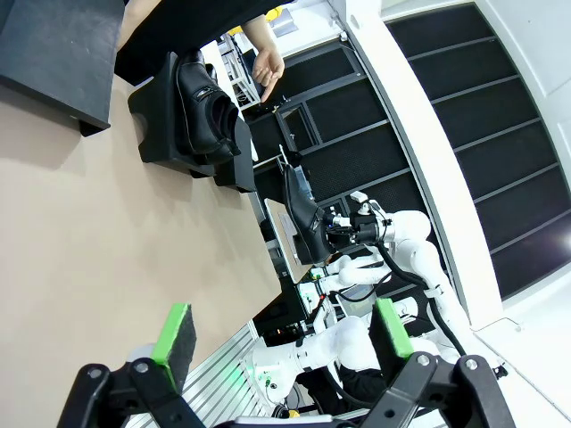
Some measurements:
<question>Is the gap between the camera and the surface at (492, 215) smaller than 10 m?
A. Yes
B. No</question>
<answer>A.</answer>
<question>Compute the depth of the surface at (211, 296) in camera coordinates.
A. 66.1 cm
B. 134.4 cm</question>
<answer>A.</answer>
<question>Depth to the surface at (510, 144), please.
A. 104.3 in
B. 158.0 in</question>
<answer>B.</answer>
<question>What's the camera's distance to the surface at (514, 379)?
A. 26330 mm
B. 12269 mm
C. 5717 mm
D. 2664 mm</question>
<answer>D.</answer>
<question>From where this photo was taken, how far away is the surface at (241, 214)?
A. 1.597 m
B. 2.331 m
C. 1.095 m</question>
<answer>C.</answer>
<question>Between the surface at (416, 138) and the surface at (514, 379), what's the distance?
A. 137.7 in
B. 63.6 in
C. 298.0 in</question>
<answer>A.</answer>
